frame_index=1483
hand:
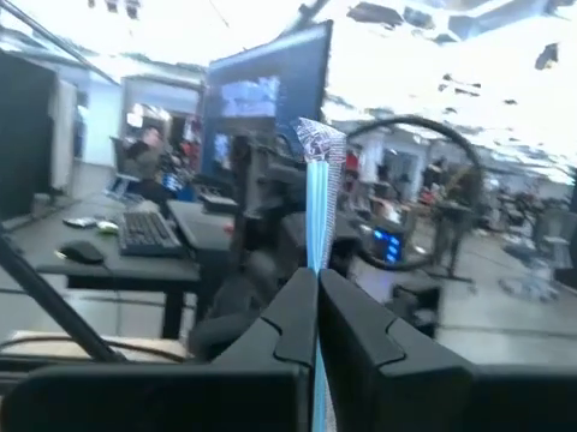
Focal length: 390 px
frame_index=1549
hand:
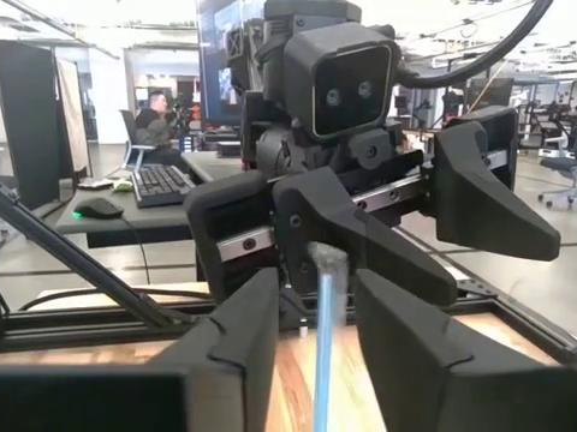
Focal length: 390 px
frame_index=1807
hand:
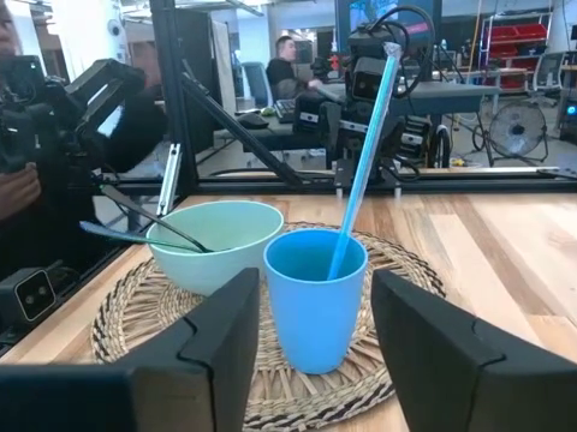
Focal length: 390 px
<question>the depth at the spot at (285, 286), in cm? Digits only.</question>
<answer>27.7</answer>
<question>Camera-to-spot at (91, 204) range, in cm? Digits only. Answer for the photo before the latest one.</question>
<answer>88.7</answer>
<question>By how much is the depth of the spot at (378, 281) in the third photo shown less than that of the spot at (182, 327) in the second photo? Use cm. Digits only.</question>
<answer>44.5</answer>
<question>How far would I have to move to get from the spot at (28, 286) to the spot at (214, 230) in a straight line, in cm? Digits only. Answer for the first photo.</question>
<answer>66.0</answer>
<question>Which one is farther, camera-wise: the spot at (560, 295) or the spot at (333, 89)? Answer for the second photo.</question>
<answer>spot at (560, 295)</answer>
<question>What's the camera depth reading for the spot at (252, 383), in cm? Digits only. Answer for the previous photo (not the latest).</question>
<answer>6.5</answer>
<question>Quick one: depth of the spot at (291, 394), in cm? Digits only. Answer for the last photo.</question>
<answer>30.6</answer>
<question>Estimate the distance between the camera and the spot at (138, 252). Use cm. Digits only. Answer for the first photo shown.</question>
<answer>102.6</answer>
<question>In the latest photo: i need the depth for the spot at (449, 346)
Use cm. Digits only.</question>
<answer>6.7</answer>
